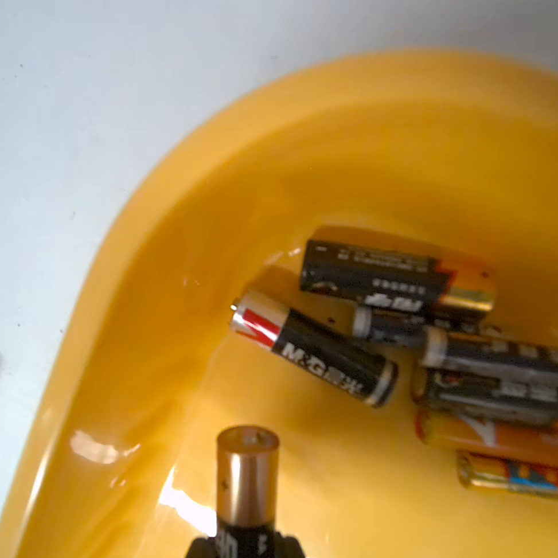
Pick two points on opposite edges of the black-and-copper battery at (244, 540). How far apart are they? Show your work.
Physical size ~ 1.3 cm
Edges: (214, 540), (273, 541)
Size in the image = sqrt((273 - 214)**2 + (541 - 540)**2) = 59 px
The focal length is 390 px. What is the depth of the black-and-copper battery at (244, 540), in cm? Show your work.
Depth = focal length * physical size / size in the image = 390 * 1.3 / 59 = 8.6 cm
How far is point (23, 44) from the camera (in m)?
0.116
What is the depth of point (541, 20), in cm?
9.7
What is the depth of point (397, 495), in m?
0.120
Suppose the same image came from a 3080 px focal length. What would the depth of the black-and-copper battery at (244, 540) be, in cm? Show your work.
Depth = focal length * physical size / size in the image = 3080 * 1.3 / 59 = 67.9 cm
